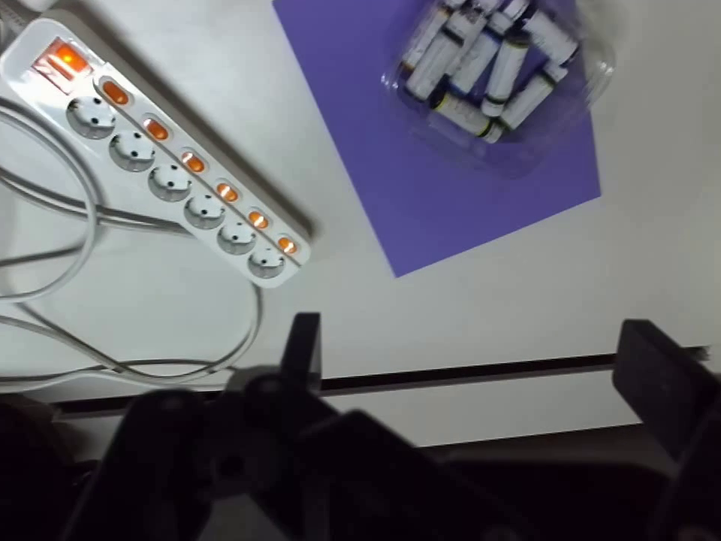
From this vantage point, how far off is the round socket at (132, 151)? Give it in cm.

51.4 cm.

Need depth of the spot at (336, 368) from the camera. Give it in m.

0.749 m.

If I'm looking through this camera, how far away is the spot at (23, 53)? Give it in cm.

43.9 cm.

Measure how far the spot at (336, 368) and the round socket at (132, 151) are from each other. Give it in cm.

38.3 cm.

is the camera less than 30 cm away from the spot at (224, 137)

No.

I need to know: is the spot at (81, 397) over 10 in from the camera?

Yes.

